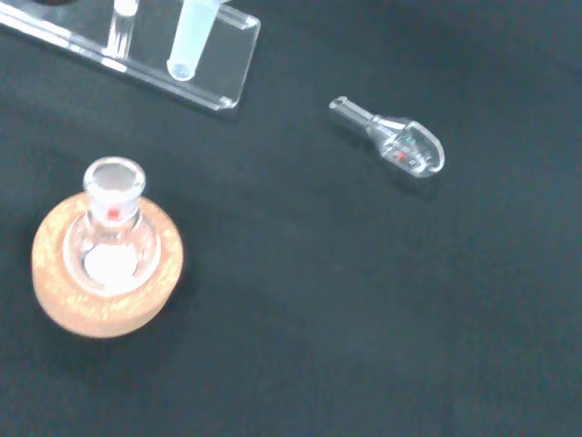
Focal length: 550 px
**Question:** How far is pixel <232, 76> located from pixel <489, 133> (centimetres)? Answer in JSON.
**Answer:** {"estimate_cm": 25.8}

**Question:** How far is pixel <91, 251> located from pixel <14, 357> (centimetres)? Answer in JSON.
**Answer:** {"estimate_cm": 6.9}

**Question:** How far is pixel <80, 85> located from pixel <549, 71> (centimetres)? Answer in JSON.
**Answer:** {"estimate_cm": 50.1}

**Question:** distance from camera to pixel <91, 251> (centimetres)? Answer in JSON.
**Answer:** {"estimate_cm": 30.0}

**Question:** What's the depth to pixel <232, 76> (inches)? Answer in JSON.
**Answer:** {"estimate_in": 17.3}

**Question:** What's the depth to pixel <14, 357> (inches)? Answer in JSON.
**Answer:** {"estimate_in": 11.7}

